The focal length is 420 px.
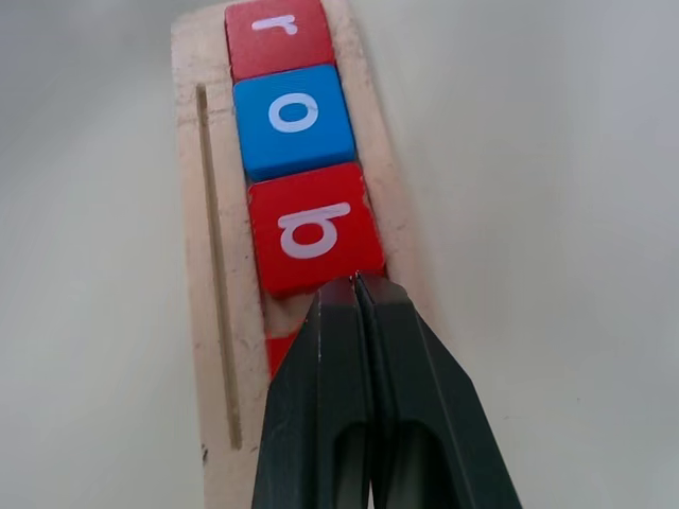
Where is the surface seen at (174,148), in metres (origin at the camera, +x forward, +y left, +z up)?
(0.133, 0.051, 0.034)

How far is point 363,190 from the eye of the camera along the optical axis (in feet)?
0.37

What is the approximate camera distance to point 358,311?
0.08 meters

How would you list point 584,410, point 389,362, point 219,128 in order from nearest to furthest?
1. point 389,362
2. point 584,410
3. point 219,128

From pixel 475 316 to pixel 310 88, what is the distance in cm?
8.1

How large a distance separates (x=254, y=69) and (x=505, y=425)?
0.401 feet

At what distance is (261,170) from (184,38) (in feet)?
0.21

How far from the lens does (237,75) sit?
0.13 metres

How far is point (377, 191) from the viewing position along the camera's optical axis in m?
0.12

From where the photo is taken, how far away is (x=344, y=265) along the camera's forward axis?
105 mm

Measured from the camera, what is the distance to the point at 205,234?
11.5 centimetres

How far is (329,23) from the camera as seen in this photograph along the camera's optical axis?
13.8cm

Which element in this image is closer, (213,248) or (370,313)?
(370,313)

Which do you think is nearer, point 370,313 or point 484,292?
point 370,313

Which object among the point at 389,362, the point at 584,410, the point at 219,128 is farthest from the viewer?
the point at 219,128

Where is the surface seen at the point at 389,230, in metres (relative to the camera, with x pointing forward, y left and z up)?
(0.112, -0.015, 0.006)

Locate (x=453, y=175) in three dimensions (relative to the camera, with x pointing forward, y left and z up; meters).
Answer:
(0.117, -0.034, 0.022)

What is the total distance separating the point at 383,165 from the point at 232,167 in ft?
0.14

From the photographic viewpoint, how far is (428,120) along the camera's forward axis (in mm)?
123

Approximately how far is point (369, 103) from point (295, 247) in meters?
0.05

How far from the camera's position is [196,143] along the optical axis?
126mm

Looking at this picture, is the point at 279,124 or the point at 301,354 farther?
the point at 279,124
